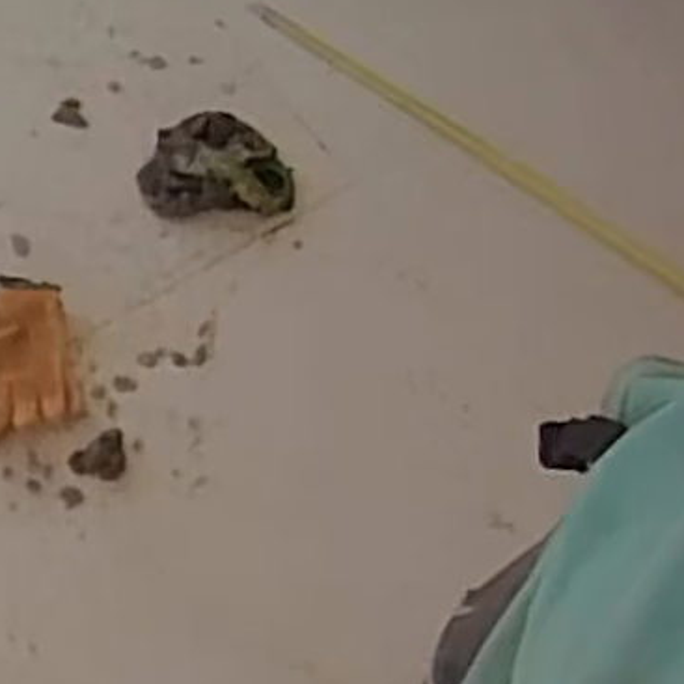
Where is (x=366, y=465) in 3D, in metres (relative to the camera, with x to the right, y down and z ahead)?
(0.025, 0.132, 1.506)

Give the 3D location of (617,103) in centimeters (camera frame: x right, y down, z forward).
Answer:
(34.1, -29.7, 172.8)

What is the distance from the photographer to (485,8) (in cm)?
182.4

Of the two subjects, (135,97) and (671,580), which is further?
(135,97)

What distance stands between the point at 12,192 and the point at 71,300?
0.564ft

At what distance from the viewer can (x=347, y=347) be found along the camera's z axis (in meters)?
1.557

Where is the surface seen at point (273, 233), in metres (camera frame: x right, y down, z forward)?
(-0.082, -0.129, 1.635)

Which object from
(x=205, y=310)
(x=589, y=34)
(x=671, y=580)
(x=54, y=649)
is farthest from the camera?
(x=589, y=34)

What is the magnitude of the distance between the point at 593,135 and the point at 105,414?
2.244ft

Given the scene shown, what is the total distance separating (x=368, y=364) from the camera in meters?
1.548

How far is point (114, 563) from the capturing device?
1452 millimetres

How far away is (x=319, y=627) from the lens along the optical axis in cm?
143.8

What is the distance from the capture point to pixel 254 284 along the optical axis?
5.263 ft

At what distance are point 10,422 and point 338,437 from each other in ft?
1.182

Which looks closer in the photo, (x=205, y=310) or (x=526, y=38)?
(x=205, y=310)

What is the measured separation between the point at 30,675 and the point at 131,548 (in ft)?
0.535

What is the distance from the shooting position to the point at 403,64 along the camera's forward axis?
1.786 m

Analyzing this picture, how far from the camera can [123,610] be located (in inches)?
56.46

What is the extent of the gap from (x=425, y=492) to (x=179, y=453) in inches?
10.59

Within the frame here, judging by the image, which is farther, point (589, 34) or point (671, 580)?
point (589, 34)

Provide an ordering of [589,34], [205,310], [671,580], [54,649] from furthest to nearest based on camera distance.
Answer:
[589,34] → [205,310] → [54,649] → [671,580]

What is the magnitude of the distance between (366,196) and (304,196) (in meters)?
0.074

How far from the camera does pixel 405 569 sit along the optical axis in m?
1.467
